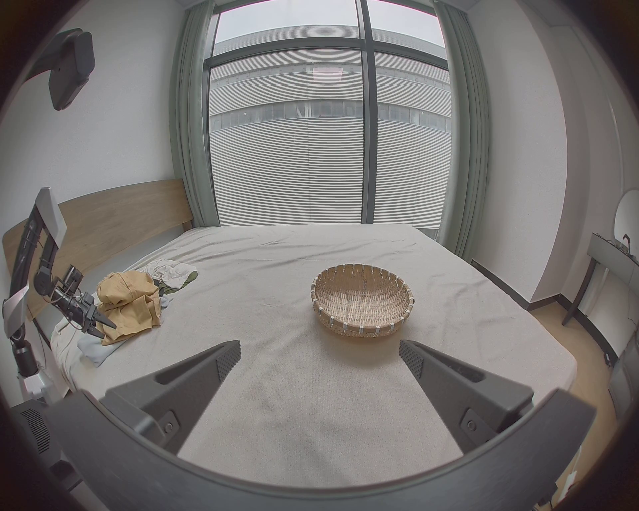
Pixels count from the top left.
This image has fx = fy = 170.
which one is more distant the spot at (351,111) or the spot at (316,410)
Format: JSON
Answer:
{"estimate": "spot at (351,111)"}
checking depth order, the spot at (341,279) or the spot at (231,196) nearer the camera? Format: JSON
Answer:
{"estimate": "spot at (341,279)"}
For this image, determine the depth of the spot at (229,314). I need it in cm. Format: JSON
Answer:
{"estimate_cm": 46.2}
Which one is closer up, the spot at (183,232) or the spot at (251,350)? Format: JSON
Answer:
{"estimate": "spot at (251,350)"}
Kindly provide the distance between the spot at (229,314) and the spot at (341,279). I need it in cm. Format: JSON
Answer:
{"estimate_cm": 36.4}
